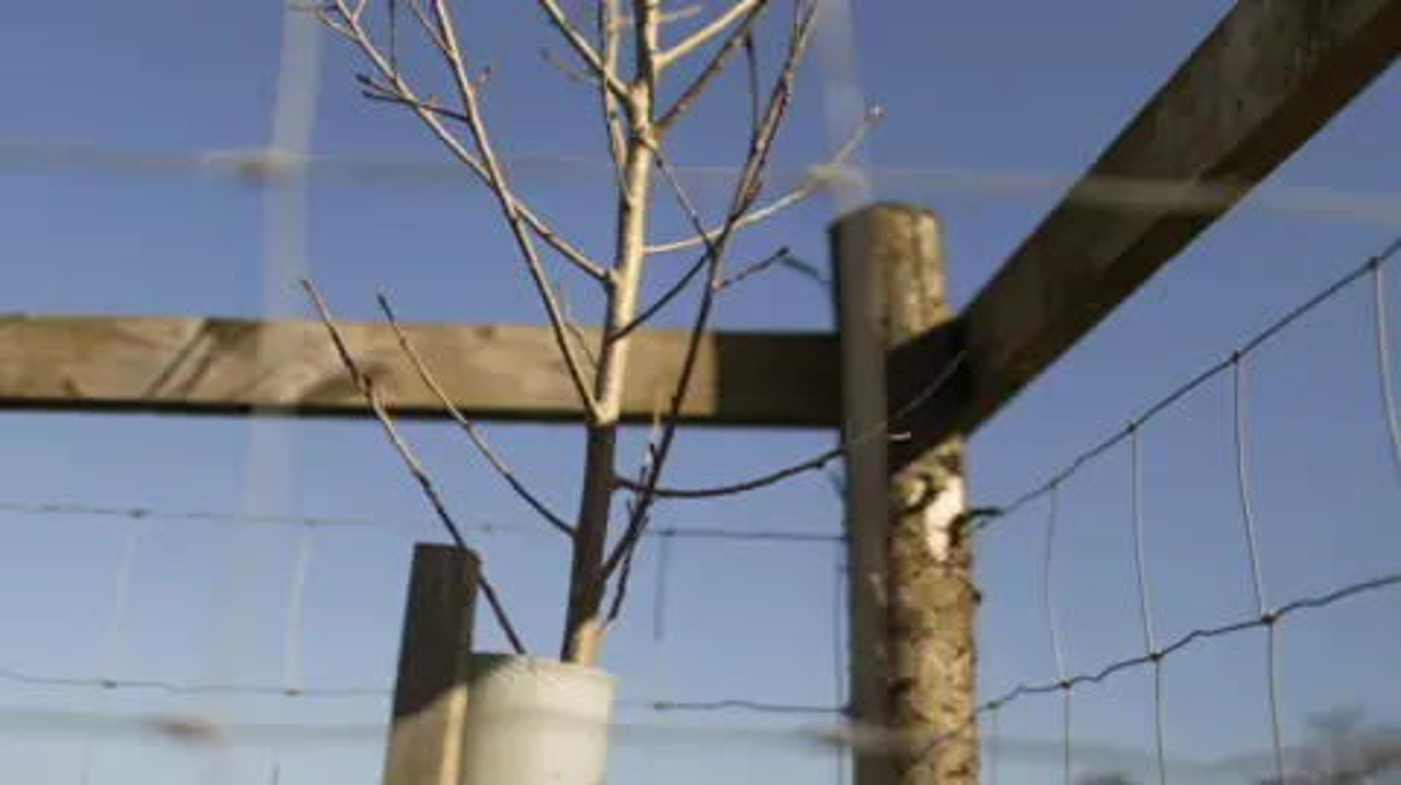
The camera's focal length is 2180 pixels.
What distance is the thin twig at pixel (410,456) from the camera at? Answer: 1.49m
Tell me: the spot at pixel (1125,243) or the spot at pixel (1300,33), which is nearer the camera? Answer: the spot at pixel (1300,33)
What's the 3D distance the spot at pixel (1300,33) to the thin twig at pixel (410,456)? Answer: 0.68m
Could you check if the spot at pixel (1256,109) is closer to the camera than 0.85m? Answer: no
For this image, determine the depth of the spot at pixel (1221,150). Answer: 1.60m
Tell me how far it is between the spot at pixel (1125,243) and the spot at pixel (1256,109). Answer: 0.21m
